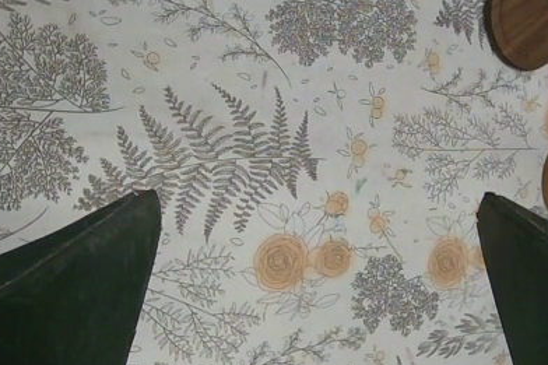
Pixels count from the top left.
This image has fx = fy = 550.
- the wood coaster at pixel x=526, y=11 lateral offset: Right 17.0 centimetres
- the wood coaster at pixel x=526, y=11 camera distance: 46.2 centimetres
